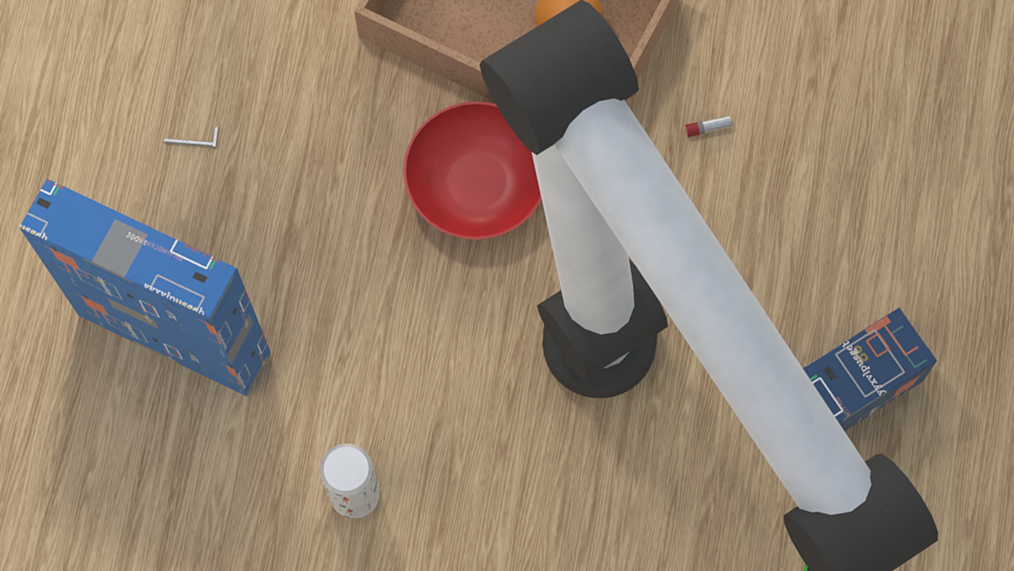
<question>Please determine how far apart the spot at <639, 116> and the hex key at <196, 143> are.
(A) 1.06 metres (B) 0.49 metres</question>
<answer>B</answer>
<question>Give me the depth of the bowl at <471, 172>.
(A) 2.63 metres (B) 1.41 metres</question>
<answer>A</answer>
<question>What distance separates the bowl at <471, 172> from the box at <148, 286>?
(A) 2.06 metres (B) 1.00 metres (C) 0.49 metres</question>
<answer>C</answer>
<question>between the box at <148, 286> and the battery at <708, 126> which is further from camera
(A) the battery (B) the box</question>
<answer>A</answer>
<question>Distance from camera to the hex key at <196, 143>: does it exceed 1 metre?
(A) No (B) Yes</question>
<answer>B</answer>
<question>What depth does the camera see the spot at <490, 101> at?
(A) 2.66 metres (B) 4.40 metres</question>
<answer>A</answer>
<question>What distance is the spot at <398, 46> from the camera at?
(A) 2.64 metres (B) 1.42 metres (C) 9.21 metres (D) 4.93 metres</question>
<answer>A</answer>
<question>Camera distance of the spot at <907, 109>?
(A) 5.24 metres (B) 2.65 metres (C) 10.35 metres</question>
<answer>B</answer>
